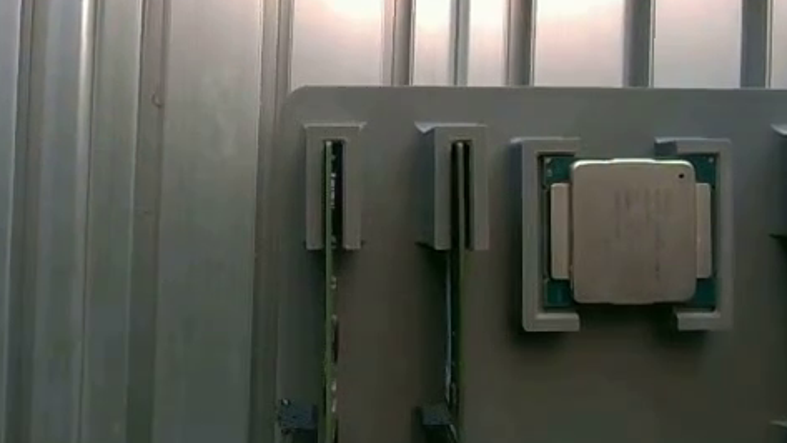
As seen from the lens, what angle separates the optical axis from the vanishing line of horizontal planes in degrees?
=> About 83 deg
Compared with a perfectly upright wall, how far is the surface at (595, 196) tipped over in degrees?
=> About 88 deg
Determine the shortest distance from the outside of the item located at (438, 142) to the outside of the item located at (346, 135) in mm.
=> About 18 millimeters
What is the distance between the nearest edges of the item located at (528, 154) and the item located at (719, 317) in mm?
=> About 27 millimeters
